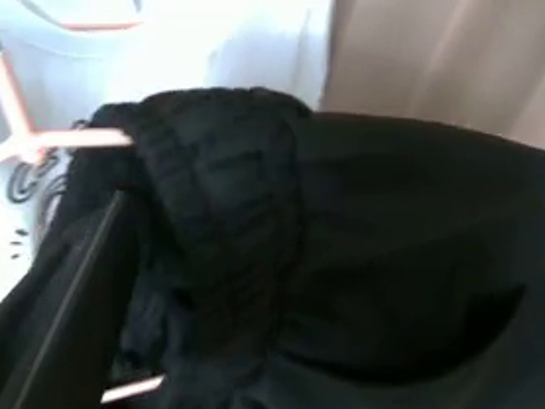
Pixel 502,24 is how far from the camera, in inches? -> 22.1 in, roughly.
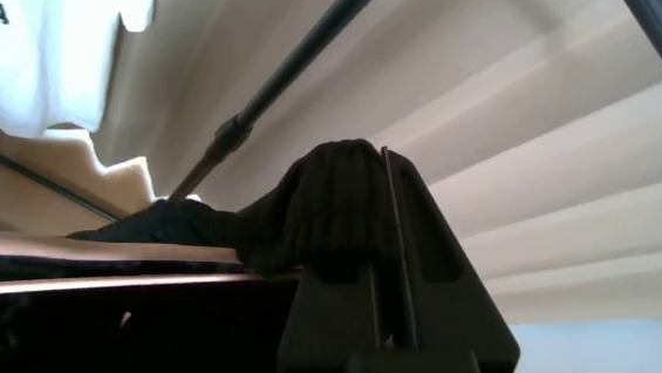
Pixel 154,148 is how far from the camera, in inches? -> 41.5 in, roughly.
